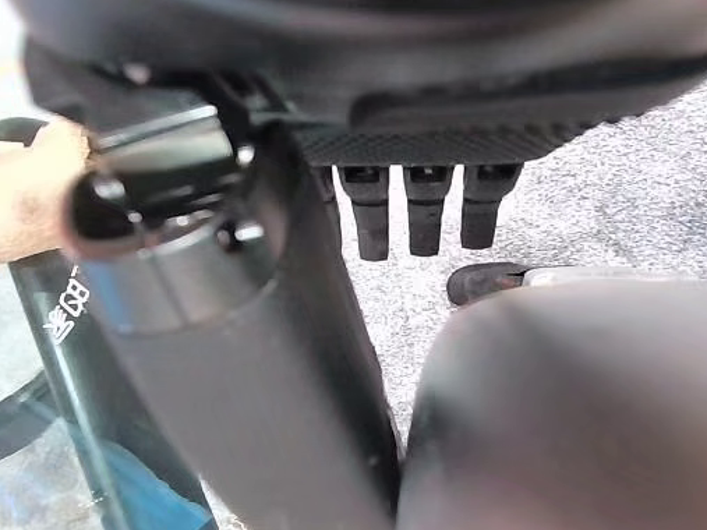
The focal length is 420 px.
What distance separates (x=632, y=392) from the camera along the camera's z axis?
0.083 meters

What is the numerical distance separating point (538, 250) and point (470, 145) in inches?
22.07

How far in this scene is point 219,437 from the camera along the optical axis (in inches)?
2.82

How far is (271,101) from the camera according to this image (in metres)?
0.057

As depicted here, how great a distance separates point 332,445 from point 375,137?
5.4 centimetres

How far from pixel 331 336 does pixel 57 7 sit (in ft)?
0.171

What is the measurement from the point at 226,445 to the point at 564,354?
2.89 inches

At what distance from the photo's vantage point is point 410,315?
622mm

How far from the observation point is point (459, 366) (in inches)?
4.10

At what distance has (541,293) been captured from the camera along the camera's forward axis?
0.112 m

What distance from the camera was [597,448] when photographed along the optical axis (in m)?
0.076

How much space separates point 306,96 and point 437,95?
0.017m

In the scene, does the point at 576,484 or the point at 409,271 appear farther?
the point at 409,271

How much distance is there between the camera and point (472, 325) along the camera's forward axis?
0.373ft

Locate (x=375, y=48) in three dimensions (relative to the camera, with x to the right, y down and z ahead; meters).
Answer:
(0.003, -0.025, 0.049)

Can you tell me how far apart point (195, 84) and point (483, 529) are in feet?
0.274

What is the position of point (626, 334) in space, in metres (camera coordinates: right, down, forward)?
(0.063, 0.016, 0.092)

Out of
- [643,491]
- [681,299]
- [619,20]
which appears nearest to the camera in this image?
[619,20]

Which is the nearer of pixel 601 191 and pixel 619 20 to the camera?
pixel 619 20

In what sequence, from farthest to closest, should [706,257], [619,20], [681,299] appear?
[706,257] > [681,299] > [619,20]

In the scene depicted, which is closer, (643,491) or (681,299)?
(643,491)

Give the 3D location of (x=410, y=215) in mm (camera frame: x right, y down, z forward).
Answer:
(17, -15, 124)

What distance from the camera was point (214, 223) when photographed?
0.179 feet
